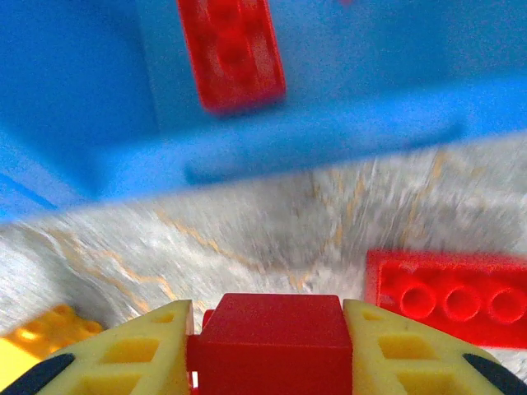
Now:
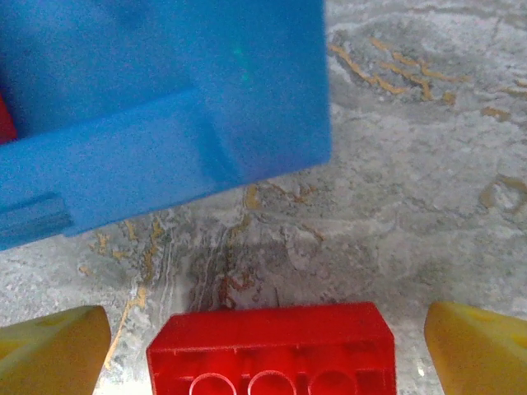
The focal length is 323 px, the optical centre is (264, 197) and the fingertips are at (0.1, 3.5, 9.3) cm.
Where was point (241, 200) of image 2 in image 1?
[428, 170]
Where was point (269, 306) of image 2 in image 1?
[437, 252]
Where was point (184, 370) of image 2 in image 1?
[396, 283]
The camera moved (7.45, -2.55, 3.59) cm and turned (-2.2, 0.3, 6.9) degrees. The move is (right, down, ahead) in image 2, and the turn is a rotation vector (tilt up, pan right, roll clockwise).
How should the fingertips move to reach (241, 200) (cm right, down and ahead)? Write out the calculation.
Same point in image 1: (428, 170)
Lens distortion: small
Corrected for the turn = (428, 170) rotated by (2.2, -0.3, -6.9) degrees = (422, 138)
Parallax in x = 422 - 241 = 181 px
Pixels from centre = 422 - 264 = 158 px
Depth = (focal length × move right - pixels from centre × move ahead) / parallax = (323 × 7.45 - 158 × 3.59) / 181 = (2406.35 - 567.22) / 181 = 1839.13 / 181 = 10.2 cm
Right of the camera = (x - centre x) × depth / focal length = (241 - 264) × 10.2 / 323 = -0.7 cm
Down from the camera = (y - centre y) × depth / focal length = (200 - 197) × 10.2 / 323 = 0.1 cm
Offset = (right, down, depth) - fingertips = (-0.7, 0.1, 10.2) - (0.1, 3.5, 9.3) = (-0.8, -3.4, 0.9) cm
Between the fingers? no
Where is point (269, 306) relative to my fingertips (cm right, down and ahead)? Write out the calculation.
Same point in image 1: (437, 252)
Lens distortion: small
Corrected for the turn = (437, 252) rotated by (2.2, -0.3, -6.9) degrees = (439, 218)
Parallax in x = 439 - 269 = 170 px
Pixels from centre = 439 - 264 = 175 px
Depth = (focal length × move right - pixels from centre × move ahead) / parallax = (323 × 7.45 - 175 × 3.59) / 170 = (2406.35 - 628.25) / 170 = 1778.1 / 170 = 10.5 cm
Right of the camera = (x - centre x) × depth / focal length = (269 - 264) × 10.5 / 323 = 0.2 cm
Down from the camera = (y - centre y) × depth / focal length = (306 - 197) × 10.5 / 323 = 3.5 cm
Offset = (right, down, depth) - fingertips = (0.2, 3.5, 10.5) - (0.1, 3.5, 9.3) = (0.1, 0.0, 1.2) cm
Between the fingers? maybe
